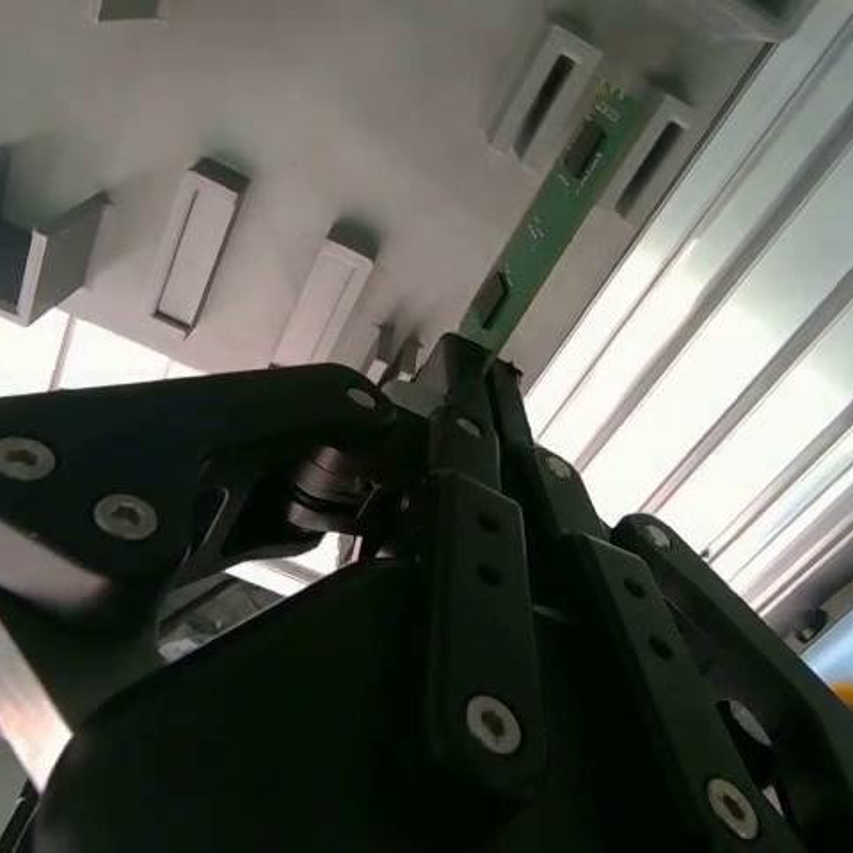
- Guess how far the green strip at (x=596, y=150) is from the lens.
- 157 millimeters
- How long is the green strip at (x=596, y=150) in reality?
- 63 millimeters
